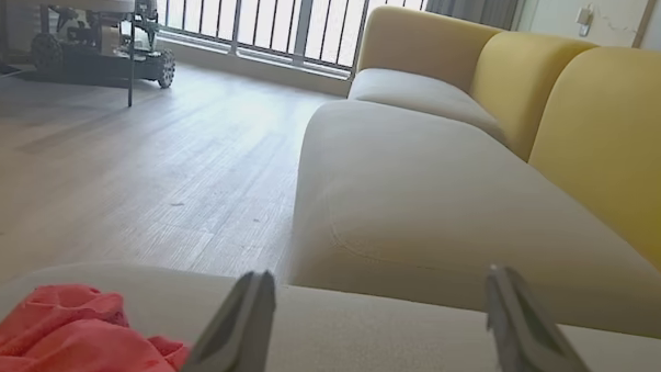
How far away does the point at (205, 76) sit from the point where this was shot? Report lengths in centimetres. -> Maybe 354.6 centimetres.
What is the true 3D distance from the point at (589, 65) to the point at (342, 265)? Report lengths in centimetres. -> Roughly 112.1 centimetres.
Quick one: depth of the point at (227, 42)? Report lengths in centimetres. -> Maybe 403.8 centimetres.
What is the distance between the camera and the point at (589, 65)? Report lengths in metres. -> 1.449 metres from the camera.
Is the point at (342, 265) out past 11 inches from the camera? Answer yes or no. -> Yes
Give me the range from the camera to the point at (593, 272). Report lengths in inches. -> Estimated at 28.3 inches.
